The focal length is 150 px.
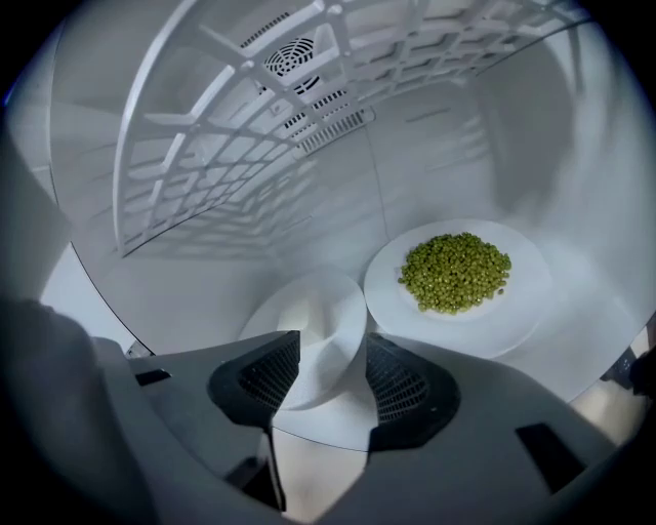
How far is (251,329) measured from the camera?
16.5 cm

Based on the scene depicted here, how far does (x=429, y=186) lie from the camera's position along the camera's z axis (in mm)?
148

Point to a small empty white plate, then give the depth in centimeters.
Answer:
(306, 334), 11.5 centimeters

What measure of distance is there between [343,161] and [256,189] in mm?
127

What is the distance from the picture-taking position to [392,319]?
10.1 cm

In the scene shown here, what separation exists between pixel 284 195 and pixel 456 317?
22.2 centimetres

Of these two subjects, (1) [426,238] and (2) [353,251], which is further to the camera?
(2) [353,251]

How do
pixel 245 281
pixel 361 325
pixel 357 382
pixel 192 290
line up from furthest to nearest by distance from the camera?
pixel 245 281
pixel 192 290
pixel 361 325
pixel 357 382

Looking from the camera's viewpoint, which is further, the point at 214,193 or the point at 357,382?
the point at 214,193

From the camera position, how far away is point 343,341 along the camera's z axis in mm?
109

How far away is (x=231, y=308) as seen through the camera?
0.554 ft

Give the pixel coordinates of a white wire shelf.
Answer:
(235, 112)

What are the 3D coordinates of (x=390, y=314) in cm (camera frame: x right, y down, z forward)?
(4.4, 4.0, 10.5)

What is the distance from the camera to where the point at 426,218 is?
166 millimetres

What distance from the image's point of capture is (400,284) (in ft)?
0.405

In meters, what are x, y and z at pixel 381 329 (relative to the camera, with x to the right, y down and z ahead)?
(0.039, 0.053, 0.106)

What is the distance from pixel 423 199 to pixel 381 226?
0.196ft

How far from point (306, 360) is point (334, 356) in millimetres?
25

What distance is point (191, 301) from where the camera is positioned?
12.9 centimetres
